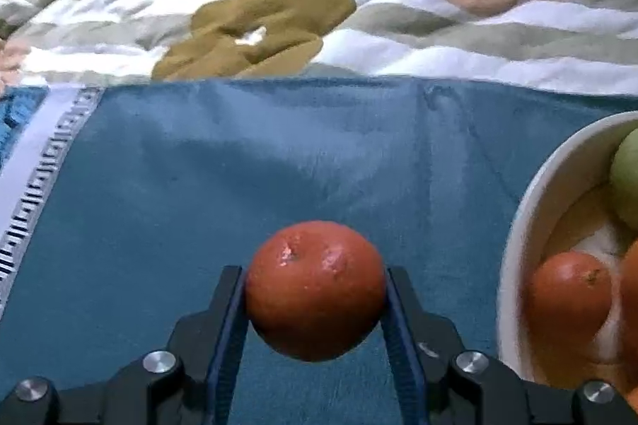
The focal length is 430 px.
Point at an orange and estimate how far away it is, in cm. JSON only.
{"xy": [315, 288], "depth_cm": 9.4}
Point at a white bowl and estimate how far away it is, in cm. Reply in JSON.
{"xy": [511, 252], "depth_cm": 14.4}
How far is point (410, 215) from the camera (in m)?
0.197
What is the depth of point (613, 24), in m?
0.498
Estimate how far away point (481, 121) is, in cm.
21.9
